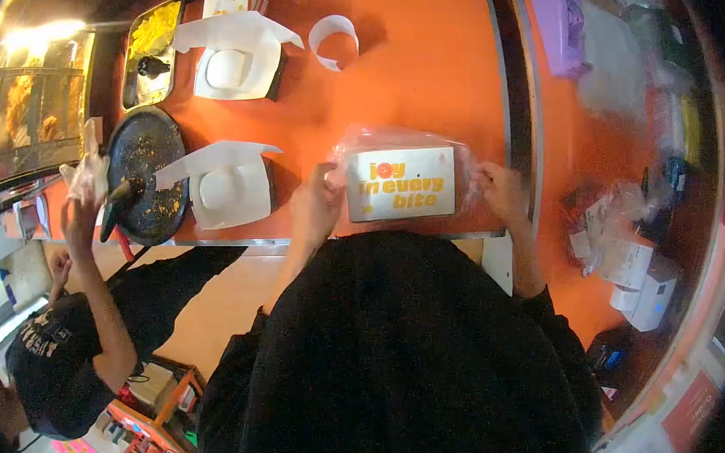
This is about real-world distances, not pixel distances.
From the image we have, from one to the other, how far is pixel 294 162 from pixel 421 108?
0.276 metres

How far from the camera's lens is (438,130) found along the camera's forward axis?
0.478 meters

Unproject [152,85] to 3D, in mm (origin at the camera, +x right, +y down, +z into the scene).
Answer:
(-550, -376, 460)

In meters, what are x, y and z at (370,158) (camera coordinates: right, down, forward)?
(0.013, -0.102, 0.392)

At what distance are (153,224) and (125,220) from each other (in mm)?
135

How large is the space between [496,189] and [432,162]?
107mm

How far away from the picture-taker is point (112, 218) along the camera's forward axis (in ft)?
1.699

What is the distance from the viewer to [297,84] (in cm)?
47.6

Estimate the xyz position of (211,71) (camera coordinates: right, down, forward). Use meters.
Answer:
(-0.319, -0.333, 0.429)

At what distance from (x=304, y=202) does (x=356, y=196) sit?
0.091m

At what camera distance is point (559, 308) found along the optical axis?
0.314 metres

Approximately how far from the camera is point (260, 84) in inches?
18.72

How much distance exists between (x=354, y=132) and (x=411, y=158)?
0.358ft

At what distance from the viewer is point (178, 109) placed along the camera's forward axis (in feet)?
1.560

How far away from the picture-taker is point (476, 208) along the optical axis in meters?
0.416

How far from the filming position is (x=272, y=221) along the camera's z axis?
548 millimetres

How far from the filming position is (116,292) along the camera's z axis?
602 mm
